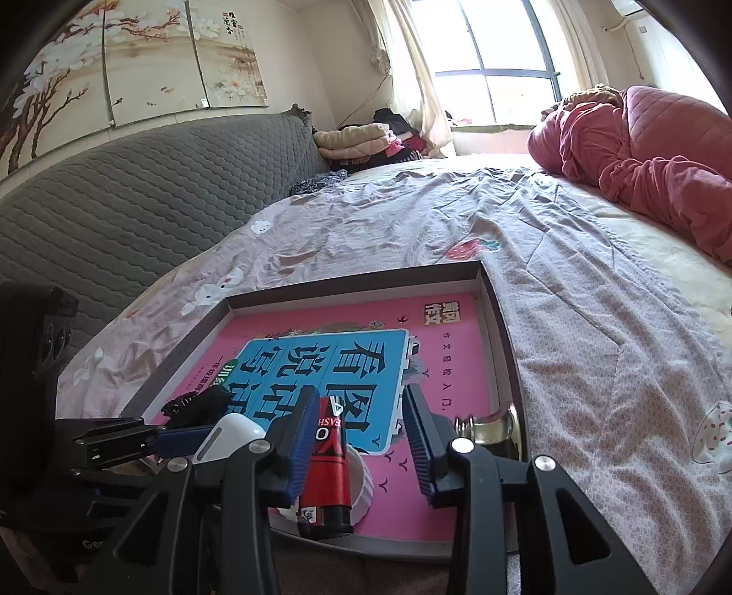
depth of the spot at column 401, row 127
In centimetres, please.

199.2 cm.

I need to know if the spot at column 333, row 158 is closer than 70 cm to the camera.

Nope.

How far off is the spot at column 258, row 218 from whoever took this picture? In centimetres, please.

78.5 cm.

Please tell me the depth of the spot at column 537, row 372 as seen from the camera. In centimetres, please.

15.8 cm.

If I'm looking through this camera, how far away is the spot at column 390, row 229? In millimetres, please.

451 mm.

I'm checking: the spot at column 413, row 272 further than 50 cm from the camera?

Nope.

